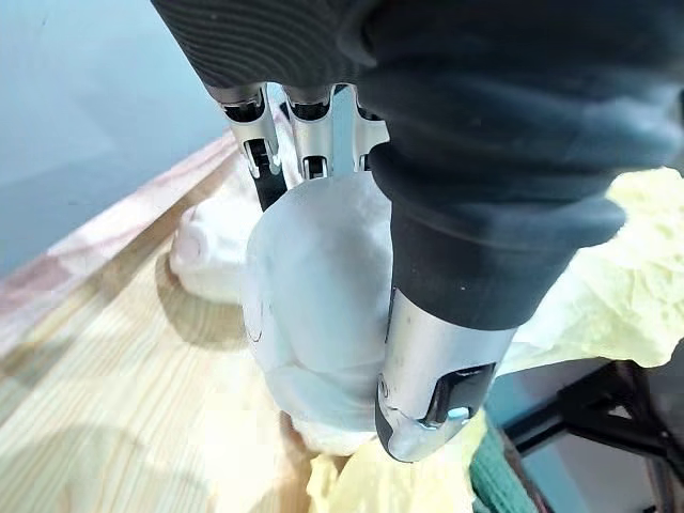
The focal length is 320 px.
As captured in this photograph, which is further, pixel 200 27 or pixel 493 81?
pixel 200 27

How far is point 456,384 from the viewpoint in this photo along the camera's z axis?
0.234ft

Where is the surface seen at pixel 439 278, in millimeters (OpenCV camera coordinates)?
(18, 2, 65)

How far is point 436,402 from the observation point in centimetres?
7.2

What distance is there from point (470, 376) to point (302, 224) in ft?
0.22

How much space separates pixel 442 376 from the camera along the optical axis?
71 mm

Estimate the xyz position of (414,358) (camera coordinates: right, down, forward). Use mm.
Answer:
(14, 20, 71)

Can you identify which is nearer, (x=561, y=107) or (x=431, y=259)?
(x=561, y=107)

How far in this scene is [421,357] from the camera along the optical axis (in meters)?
0.07

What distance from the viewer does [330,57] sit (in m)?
0.07

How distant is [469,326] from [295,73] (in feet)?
0.24

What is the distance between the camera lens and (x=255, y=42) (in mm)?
72

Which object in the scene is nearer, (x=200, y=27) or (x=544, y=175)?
(x=544, y=175)

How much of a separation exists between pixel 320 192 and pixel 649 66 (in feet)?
0.28

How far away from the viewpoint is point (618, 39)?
0.126 feet

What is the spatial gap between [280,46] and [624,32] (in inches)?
2.42

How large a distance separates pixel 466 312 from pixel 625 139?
38mm

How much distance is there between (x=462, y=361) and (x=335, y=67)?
0.238 feet

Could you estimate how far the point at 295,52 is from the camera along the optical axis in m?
0.07

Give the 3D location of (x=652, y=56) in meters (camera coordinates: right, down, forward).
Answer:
(0.038, -0.026, 0.040)

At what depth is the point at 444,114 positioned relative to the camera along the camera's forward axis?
47 millimetres
